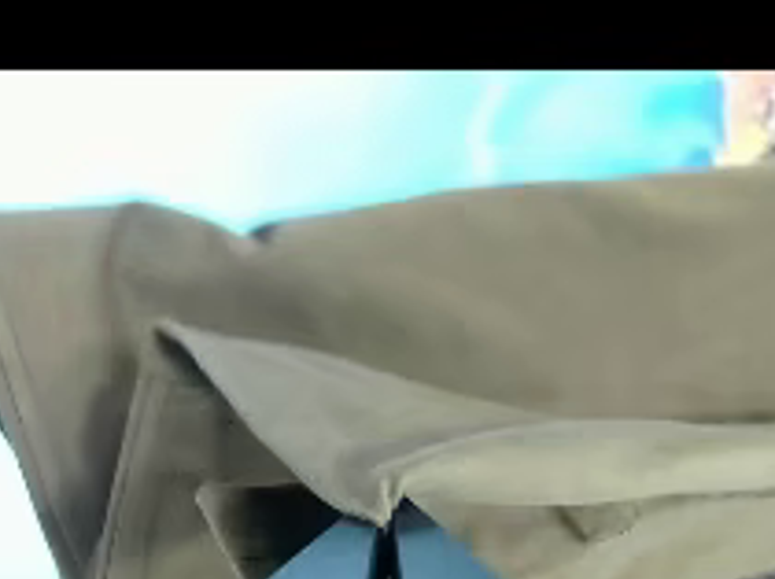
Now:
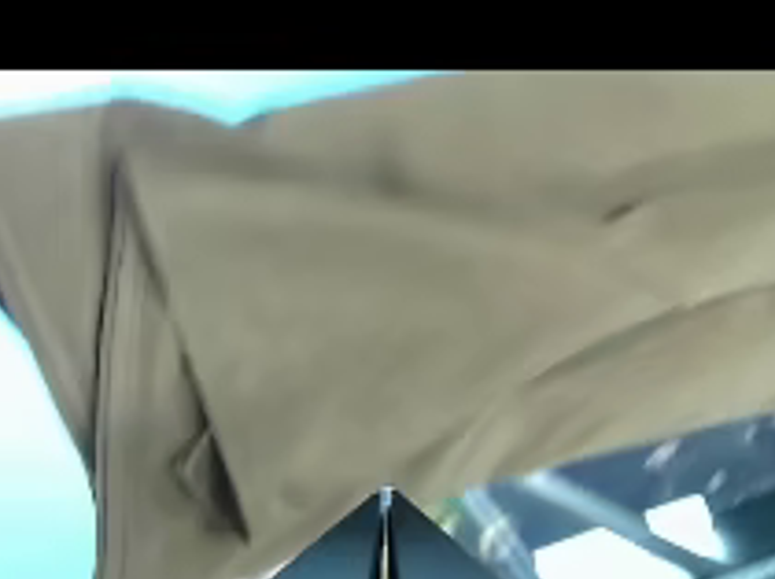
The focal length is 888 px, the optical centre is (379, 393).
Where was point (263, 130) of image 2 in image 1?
[274, 227]
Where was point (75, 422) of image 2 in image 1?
[53, 523]
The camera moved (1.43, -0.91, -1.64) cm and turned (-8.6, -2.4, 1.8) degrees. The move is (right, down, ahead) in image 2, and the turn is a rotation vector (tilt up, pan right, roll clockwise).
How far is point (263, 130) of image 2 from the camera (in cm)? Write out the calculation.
Same point in image 1: (274, 227)
Lens distortion: small
Without the rotation = (274, 227) rotated by (8.6, 2.4, -1.8) degrees = (301, 88)
Shift in y = 88 - 130 = -42 px
Pixels from centre = 88 - 393 = -305 px
Depth = (focal length × move down - pixels from centre × move ahead) / shift = (888 × (-0.91) - (-305) × (-1.64)) / (-42) = (-808.08 - 500.2) / (-42) = -1308.28 / (-42) = 31.1 cm
